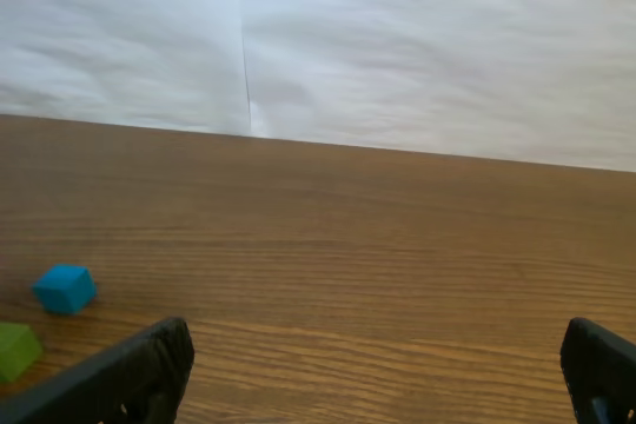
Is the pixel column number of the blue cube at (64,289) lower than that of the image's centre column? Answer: Yes
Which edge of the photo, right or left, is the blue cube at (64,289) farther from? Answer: Right
